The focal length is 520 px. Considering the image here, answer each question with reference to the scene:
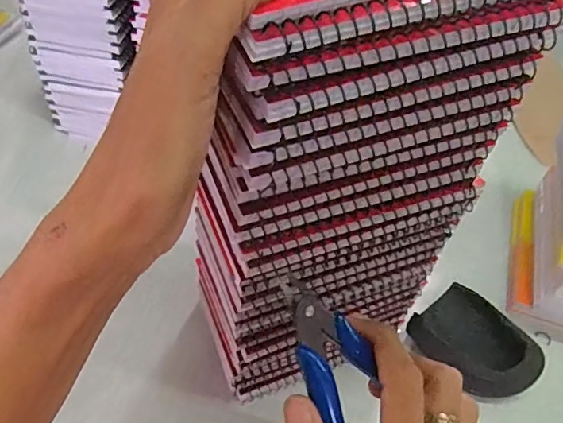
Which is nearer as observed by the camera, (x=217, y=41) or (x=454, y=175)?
(x=217, y=41)

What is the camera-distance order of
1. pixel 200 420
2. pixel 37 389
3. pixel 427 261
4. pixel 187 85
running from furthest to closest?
pixel 200 420
pixel 427 261
pixel 37 389
pixel 187 85

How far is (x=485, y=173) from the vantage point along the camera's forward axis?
52.6 centimetres

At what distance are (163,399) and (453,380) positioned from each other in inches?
8.29

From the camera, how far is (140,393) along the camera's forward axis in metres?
0.368

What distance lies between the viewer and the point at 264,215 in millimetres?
224

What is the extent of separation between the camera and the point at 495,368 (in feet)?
1.190

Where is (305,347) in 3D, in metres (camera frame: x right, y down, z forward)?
(0.011, 0.062, 0.235)

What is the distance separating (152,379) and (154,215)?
24.7 cm

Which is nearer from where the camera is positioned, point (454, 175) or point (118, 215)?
point (118, 215)

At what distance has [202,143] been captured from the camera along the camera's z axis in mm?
165

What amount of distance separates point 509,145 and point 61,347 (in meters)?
0.492

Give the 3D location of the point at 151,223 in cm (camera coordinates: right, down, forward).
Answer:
(-4.3, 0.4, 17.0)

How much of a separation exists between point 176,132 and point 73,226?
46 mm

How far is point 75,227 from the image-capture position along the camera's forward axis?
16.7cm

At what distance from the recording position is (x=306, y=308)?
236 mm

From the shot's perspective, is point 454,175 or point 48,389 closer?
point 48,389

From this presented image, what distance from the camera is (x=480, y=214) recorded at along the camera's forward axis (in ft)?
1.624

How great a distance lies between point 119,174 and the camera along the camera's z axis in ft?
0.531

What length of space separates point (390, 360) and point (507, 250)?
10.78 inches

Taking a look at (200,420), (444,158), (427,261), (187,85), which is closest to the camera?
(187,85)

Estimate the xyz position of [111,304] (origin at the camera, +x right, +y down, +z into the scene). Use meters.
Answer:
(-0.066, 0.036, 0.200)

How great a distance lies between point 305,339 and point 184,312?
0.193m
